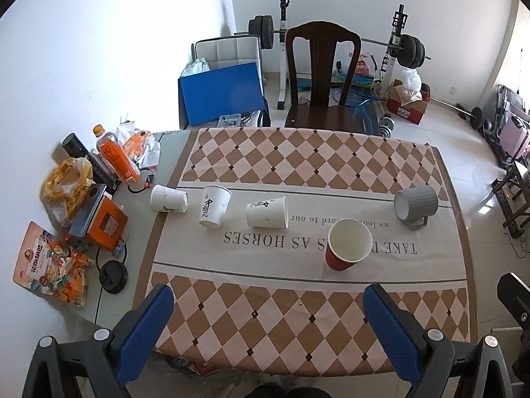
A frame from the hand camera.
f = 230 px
Viewing this photo upside down, on which side of the small white cup at pixel [265, 212] does the red paper cup at pixel [350, 238] appear: right or left?
left

If I exchange the positions of the red paper cup at pixel [350, 238] and the orange bottle at pixel [108, 146], which way does the orange bottle at pixel [108, 146] travel in this photo, right or left?
right

If the orange bottle at pixel [108, 146] shifted slightly right in the frame, would the horizontal distance between the orange bottle at pixel [108, 146] and the small white cup at pixel [265, 212] shrink?
yes

